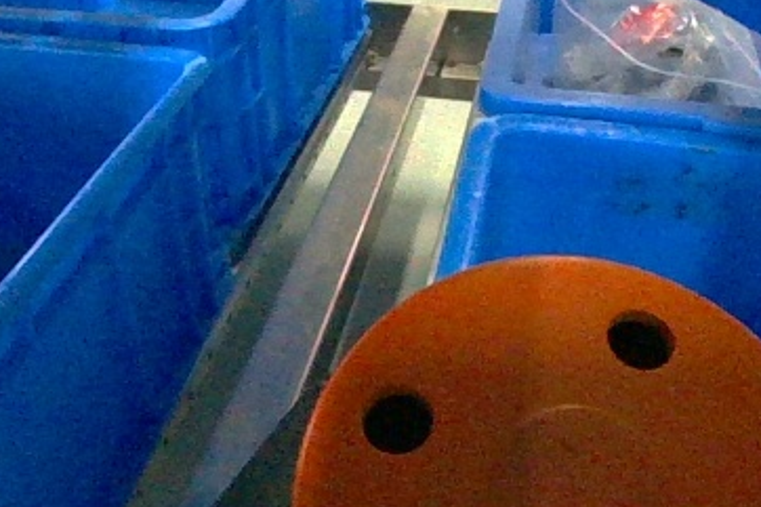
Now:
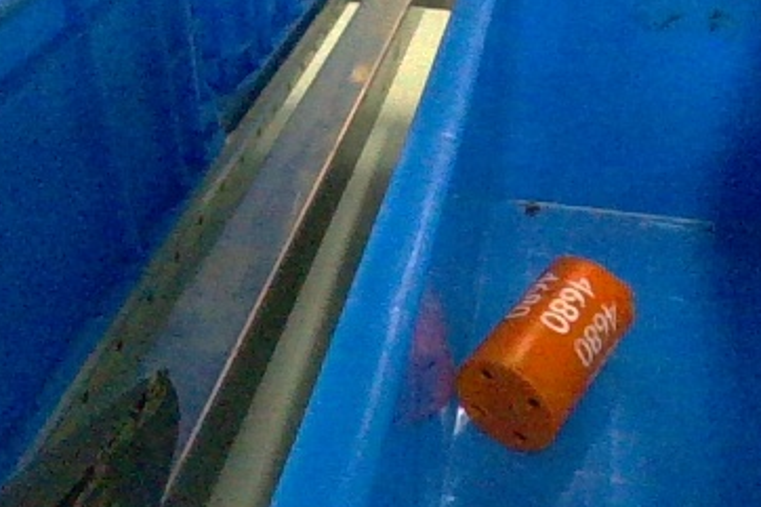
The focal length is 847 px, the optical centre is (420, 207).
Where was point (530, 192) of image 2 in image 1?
hidden
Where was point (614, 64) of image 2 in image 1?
[592, 242]
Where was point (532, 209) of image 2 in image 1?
hidden
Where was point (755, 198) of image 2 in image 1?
hidden
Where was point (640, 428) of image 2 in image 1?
out of view
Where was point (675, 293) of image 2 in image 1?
hidden
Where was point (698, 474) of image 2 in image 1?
out of view
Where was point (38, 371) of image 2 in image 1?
out of view
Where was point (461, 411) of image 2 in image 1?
out of view
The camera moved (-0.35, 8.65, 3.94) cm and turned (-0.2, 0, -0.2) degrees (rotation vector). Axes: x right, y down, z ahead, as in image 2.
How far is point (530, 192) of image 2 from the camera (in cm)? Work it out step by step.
Match in image 1: hidden, so can't triangulate
Estimated depth ≈ 45.6 cm
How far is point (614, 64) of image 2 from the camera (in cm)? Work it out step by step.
Match in image 1: (592, 242)
Lens distortion: small
With the camera's turn undone = (592, 242) rotated by (0.2, 0, 0.2) degrees = (592, 240)
Parallax in y = 240 - 64 = 176 px
Pixels from centre = 240 - 207 = 33 px
Depth = (focal length · move down - pixels from centre · move ahead) / parallax = (847 · 8.65 - 33 · 3.94) / 176 = (7326.55 - 130.02) / 176 = 7196.53 / 176 = 40.9 cm
